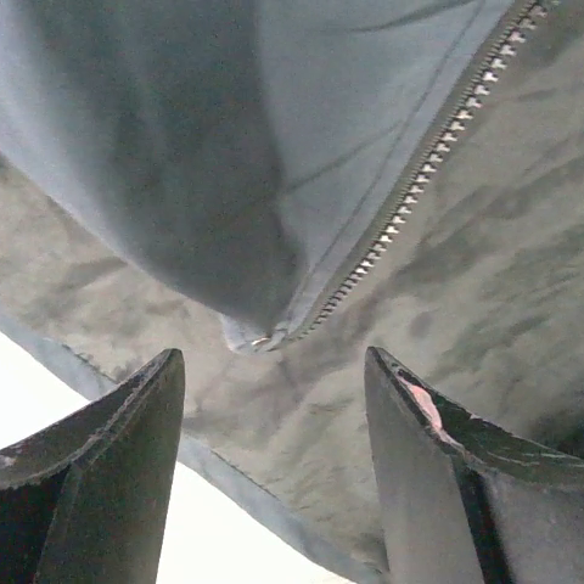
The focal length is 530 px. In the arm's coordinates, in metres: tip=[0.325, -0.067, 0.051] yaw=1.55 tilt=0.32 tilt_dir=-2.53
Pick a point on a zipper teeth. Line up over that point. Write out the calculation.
Zipper teeth: pixel (409, 201)
Where the gripper would land: (289, 302)
Gap right in the image ≈ 0.033 m
Gap up in the image ≈ 0.040 m
Image right, in the arm's axes = (cos(yaw), sin(yaw)) = (cos(1.55), sin(1.55)) = (0.021, 1.000)
Image up, in the arm's axes = (-sin(yaw), cos(yaw)) = (-1.000, 0.021)
Move = gap right · image right + gap up · image up = 0.033 · (0.021, 1.000) + 0.040 · (-1.000, 0.021) = (-0.039, 0.034) m
New position = tip + move = (0.325, -0.067) + (-0.039, 0.034) = (0.286, -0.033) m
Distance to move = √((-0.039)² + 0.034²) = 0.052 m
Lined up to begin with (within 0.02 m)? 0.052 ≥ 0.02, so no
